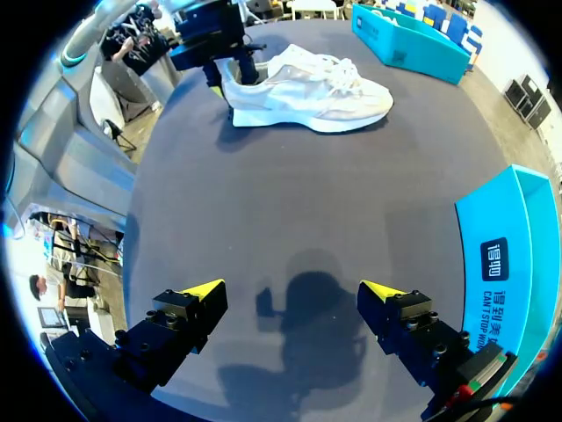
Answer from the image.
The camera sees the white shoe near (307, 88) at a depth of 0.205 metres.
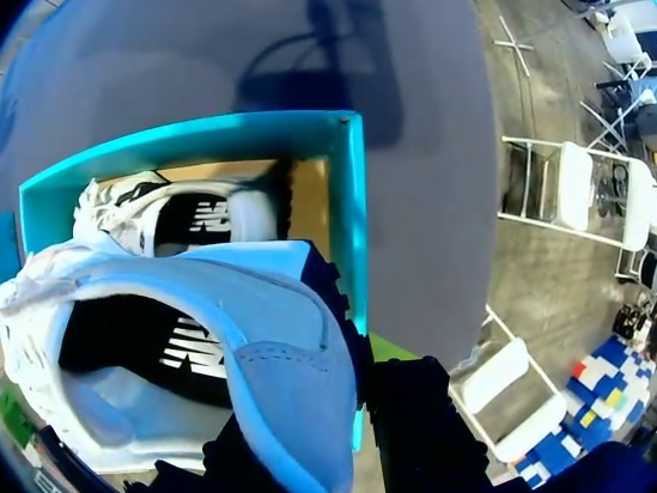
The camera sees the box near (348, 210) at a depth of 0.149 metres.
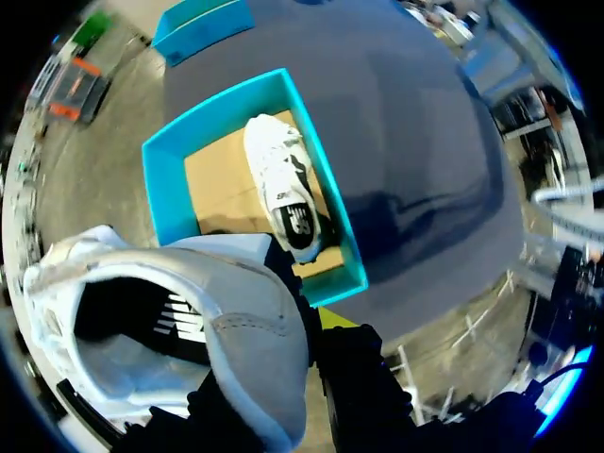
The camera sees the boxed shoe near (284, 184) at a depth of 0.293 metres.
